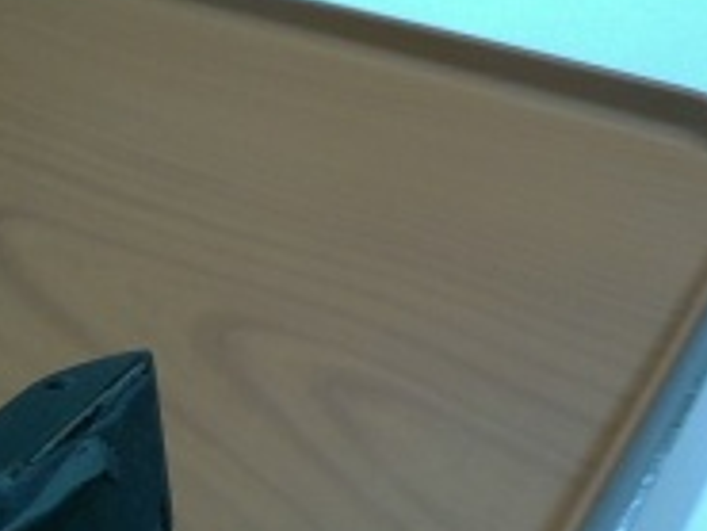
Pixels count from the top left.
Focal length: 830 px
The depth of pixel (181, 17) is 33.3 cm.
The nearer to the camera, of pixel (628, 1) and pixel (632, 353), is pixel (632, 353).
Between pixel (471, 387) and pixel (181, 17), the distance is 21.0 cm.
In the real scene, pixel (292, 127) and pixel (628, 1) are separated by 12.3 cm, point to point.
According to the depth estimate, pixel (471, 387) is 18.6 cm from the camera.
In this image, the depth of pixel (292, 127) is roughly 26.8 cm.
